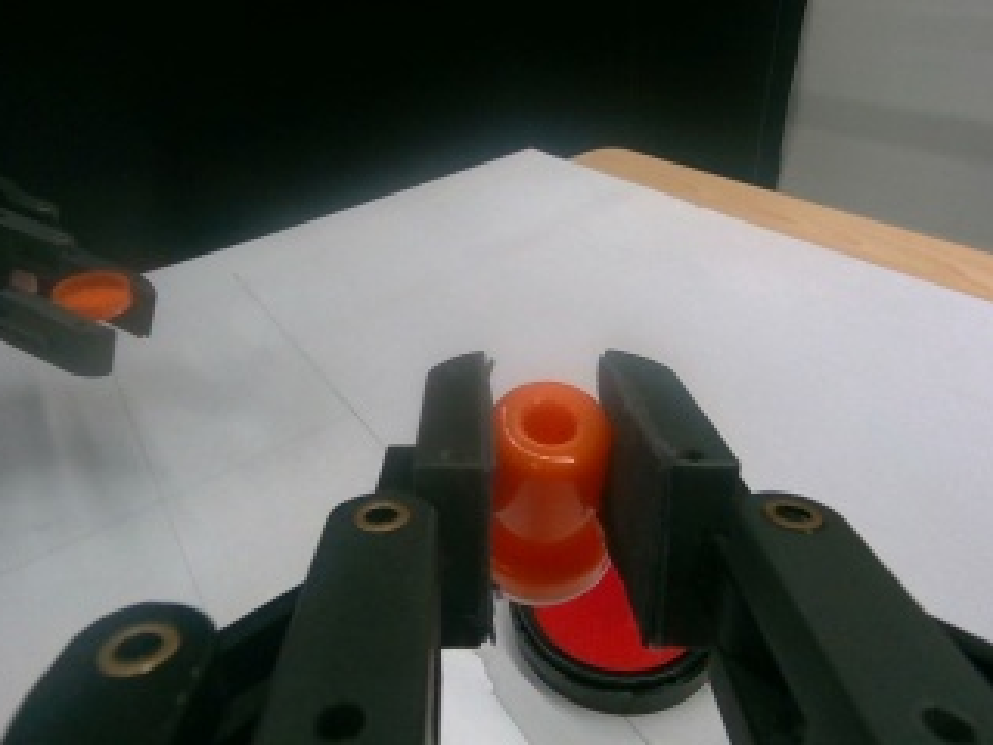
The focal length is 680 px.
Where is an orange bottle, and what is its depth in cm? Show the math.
Pixel: (553, 426)
Opposite edges: (550, 383), (550, 603)
Span in pixels = 603 - 383 = 220 px
Actual span ≈ 3.2 cm
Depth = focal length · actual span / span in pixels = 680 · 3.2 / 220 = 9.9 cm
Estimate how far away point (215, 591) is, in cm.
24.8
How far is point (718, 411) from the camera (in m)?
0.300
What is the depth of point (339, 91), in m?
0.748
